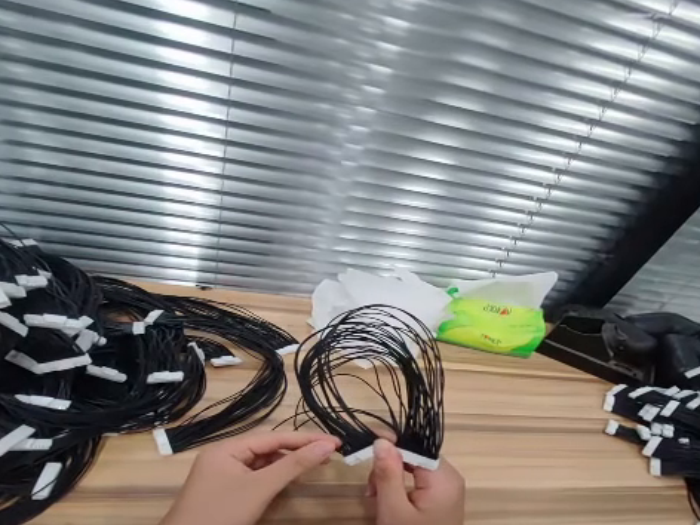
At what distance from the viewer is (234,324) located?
1.667 feet

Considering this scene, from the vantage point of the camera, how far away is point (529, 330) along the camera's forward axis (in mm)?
569

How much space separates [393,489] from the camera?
24.1cm

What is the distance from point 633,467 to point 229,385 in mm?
411

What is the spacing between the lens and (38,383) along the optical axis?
0.981ft

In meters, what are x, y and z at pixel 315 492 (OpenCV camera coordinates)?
(-0.027, 0.225, 0.303)

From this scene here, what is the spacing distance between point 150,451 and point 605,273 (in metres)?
0.670

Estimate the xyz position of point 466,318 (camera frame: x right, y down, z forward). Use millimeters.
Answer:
(143, 92, 572)

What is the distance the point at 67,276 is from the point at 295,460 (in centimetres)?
30.0

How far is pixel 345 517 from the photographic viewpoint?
283 mm

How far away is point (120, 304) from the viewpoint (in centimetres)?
48.5

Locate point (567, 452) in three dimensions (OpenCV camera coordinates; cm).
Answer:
(22.0, 24.7, 41.6)

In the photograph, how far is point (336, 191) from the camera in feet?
1.930

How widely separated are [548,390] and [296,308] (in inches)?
12.89

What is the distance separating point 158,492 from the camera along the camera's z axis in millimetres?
282

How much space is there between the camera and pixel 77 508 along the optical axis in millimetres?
259
